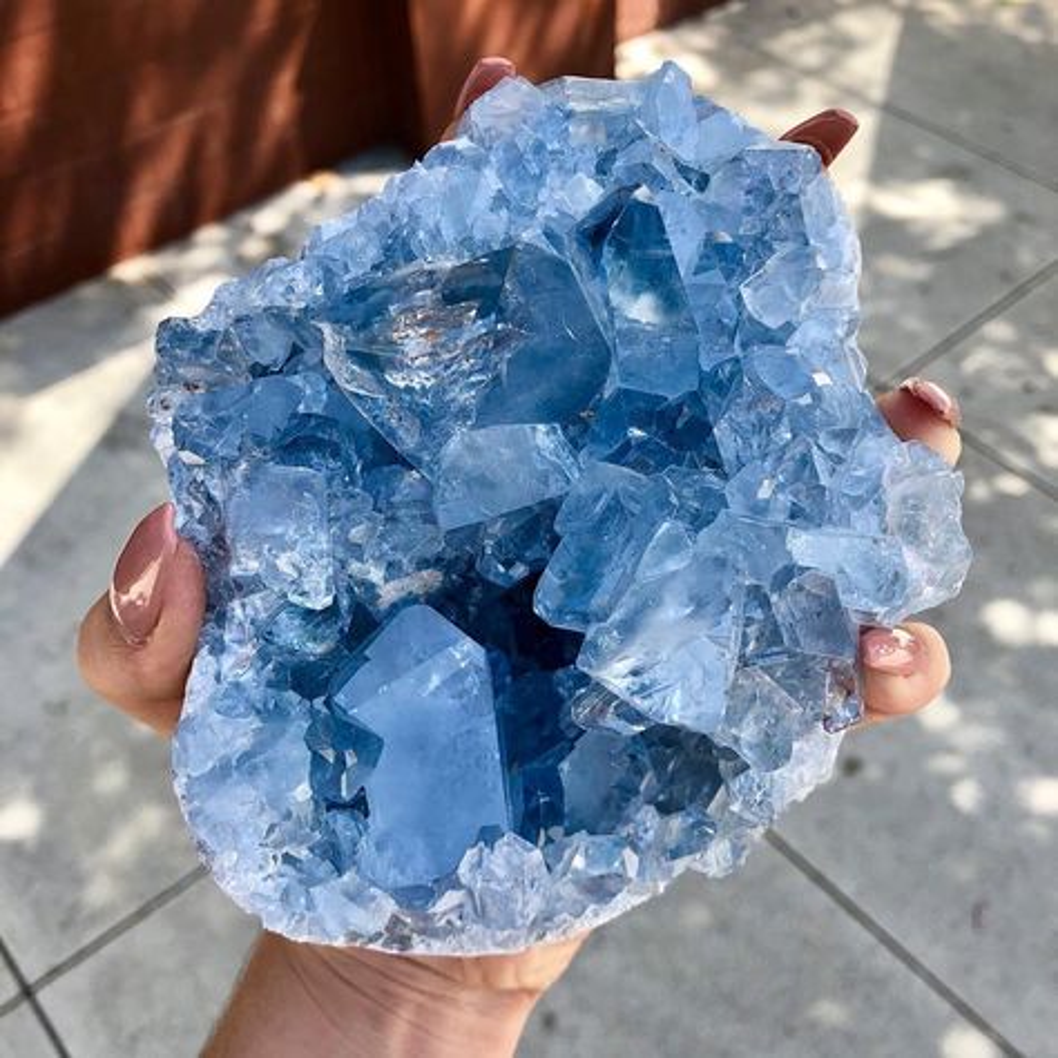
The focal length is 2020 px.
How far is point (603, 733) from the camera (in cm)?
32.2
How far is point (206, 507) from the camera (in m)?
0.34
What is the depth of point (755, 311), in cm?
34.3
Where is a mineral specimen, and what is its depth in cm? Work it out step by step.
Location: (534, 527)
Opposite edges: (333, 936), (735, 119)
Apparent span = √((735 - 333)² + (936 - 119)²) = 911 px
Physical span ≈ 15.0 cm
Distance from the camera = focal length · physical span / apparent span = 2020 · 15.0 / 911 = 33.3 cm
